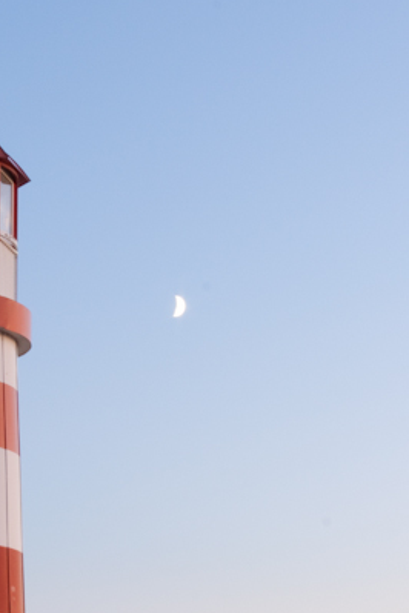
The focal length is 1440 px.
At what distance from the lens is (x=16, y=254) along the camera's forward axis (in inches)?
730

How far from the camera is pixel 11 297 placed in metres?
18.0

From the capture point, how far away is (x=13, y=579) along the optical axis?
16842 millimetres

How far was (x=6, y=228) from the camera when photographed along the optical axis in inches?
721
